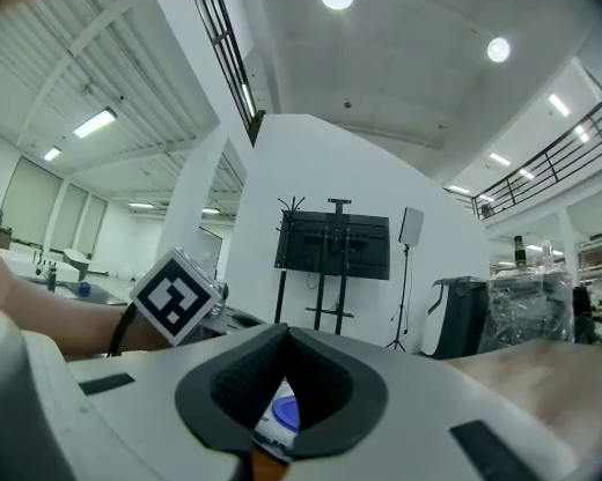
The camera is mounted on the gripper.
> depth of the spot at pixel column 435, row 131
4.21 meters
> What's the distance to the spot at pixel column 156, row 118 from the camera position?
1.50 meters
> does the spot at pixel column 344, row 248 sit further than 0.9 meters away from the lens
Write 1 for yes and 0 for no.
1
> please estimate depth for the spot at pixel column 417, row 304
1.93 meters
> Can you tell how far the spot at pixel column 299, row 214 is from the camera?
1.90 meters
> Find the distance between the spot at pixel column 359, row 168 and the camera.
2.31 meters
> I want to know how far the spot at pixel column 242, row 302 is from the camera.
1.96 meters
